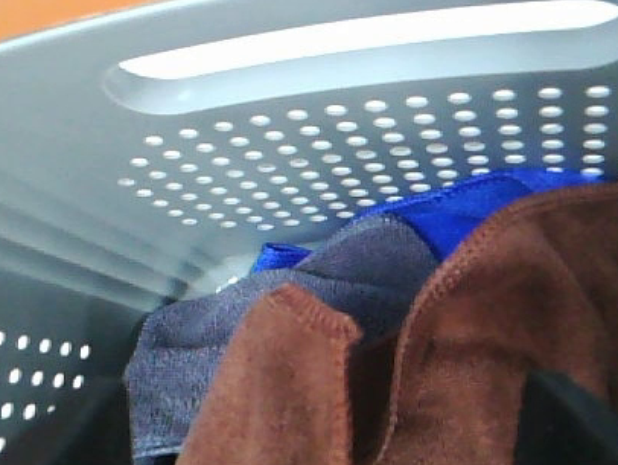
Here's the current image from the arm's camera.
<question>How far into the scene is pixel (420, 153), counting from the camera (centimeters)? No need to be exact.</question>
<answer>21 centimeters</answer>
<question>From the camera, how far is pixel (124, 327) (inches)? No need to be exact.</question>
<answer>11 inches</answer>
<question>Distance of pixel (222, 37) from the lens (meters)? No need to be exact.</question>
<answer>0.16 meters</answer>
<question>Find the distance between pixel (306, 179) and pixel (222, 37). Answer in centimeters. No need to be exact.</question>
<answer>8 centimeters</answer>
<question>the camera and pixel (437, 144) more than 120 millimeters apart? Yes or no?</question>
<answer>Yes</answer>
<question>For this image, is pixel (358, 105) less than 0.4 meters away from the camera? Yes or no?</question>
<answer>Yes</answer>
